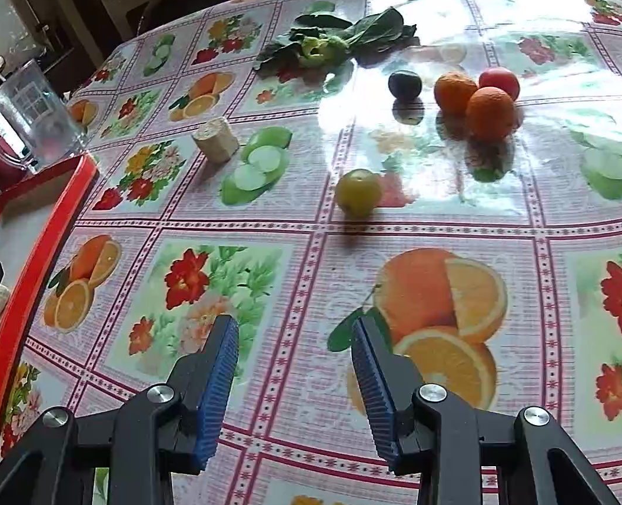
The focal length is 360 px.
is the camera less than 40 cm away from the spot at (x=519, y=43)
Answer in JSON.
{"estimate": true}
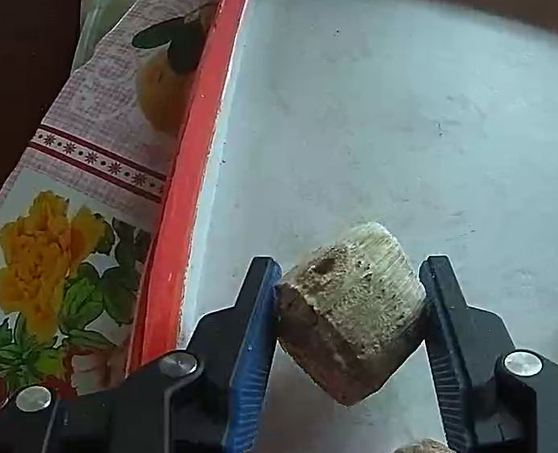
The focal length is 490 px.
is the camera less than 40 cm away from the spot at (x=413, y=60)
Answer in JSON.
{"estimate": true}
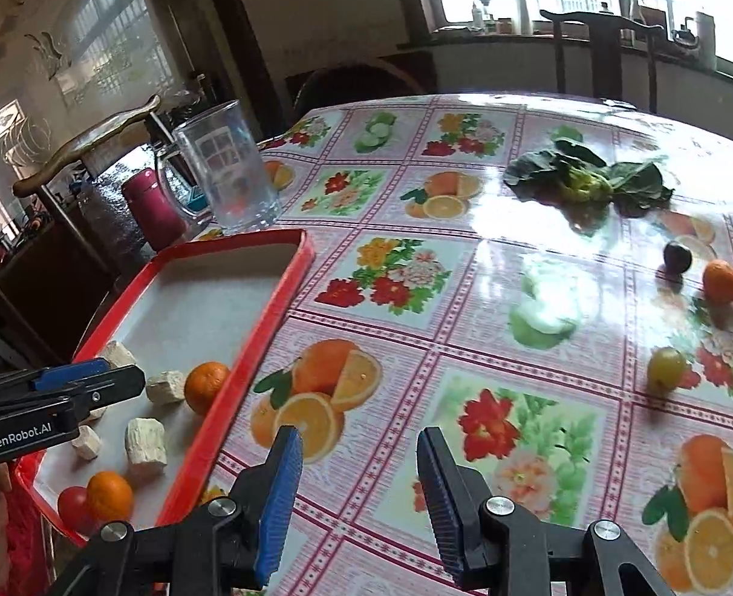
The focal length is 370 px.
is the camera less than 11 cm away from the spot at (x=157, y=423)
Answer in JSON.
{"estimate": false}
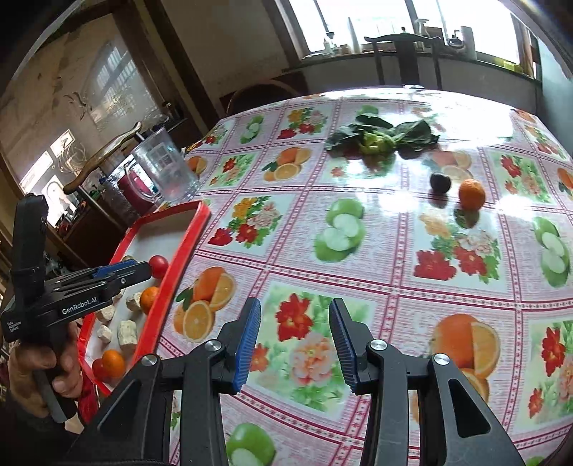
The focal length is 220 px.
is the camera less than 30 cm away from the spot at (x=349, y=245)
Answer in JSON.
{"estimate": true}
